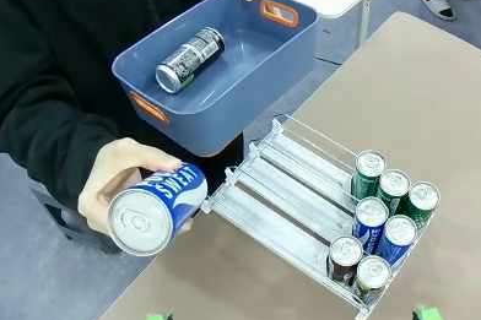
Operator: Between the rack at pixel (286, 196) and the blue can at pixel (371, 210), which is at greater depth?
Robot: the rack
Operator: Looking at the picture, what's the actual width of the dark can at pixel (177, 71)? Report lengths in mm.
Robot: roughly 50 mm
Operator: What is the distance between the camera and the dark can at pixel (177, 71)? Report lengths in mm.
Robot: roughly 630 mm
